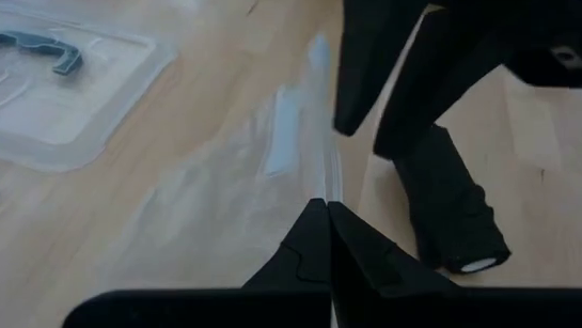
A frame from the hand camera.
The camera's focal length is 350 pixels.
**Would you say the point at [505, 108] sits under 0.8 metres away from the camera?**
Yes.

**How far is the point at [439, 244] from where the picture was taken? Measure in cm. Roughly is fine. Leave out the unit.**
23

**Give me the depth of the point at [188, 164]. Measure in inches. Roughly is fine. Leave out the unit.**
11

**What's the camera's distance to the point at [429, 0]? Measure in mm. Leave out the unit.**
111

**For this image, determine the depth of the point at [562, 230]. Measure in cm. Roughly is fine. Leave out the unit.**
26

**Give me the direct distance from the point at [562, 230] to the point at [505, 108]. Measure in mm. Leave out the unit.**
137

